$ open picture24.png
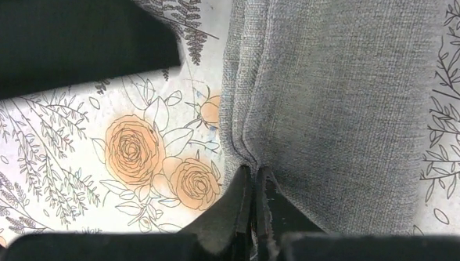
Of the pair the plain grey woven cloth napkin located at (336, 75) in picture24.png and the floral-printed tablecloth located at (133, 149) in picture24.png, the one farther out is the floral-printed tablecloth.
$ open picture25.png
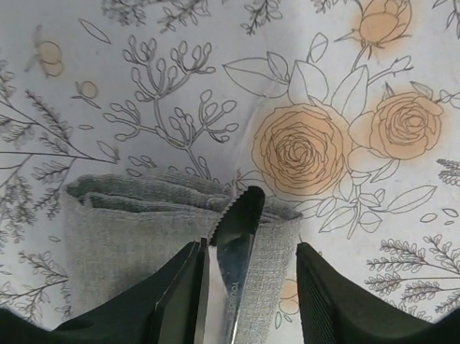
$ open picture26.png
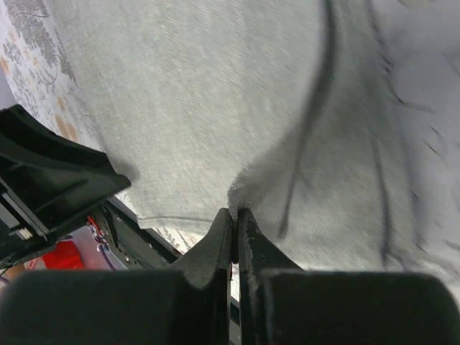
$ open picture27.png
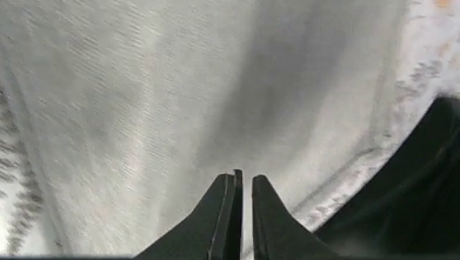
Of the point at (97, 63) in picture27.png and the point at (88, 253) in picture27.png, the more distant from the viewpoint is the point at (88, 253) in picture27.png.
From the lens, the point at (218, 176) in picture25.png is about 17.0 cm away.
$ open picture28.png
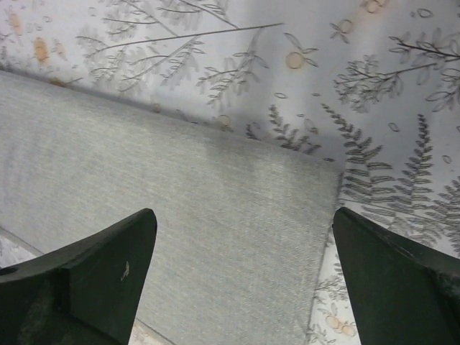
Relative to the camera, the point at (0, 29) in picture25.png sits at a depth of 16.7 cm.
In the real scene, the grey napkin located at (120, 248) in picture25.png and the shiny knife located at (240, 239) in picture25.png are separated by 5.7 cm, point to point.
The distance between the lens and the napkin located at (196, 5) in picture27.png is 17.9 cm.
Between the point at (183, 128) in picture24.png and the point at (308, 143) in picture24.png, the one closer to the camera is the point at (308, 143) in picture24.png.
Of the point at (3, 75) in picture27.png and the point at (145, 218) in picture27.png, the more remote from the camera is the point at (145, 218) in picture27.png.
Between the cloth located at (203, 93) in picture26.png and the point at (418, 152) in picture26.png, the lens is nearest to the point at (418, 152) in picture26.png.
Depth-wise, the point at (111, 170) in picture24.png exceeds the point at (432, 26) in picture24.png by 9.0 cm.
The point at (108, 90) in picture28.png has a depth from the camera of 24.0 cm.
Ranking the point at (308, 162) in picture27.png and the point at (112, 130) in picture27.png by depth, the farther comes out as the point at (308, 162) in picture27.png.
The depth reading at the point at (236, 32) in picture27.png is 20.3 cm.
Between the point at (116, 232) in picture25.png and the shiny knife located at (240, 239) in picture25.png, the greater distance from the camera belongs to the point at (116, 232) in picture25.png.
